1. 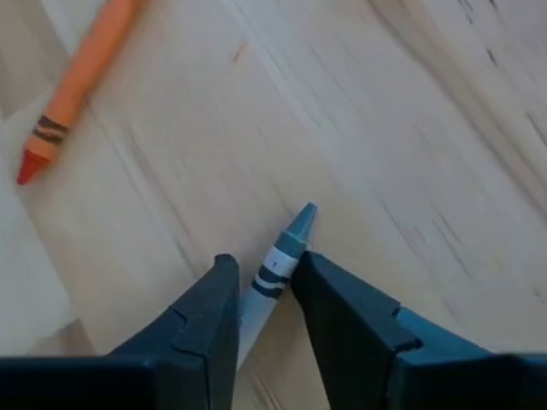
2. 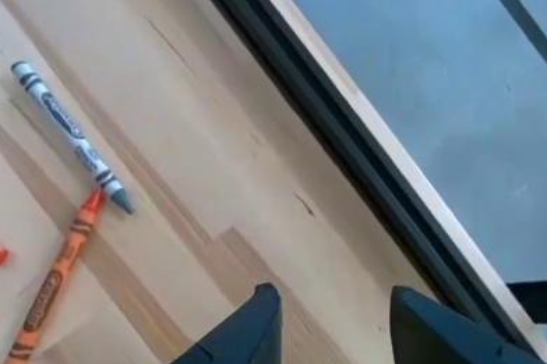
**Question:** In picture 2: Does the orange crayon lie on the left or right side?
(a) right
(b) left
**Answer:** b

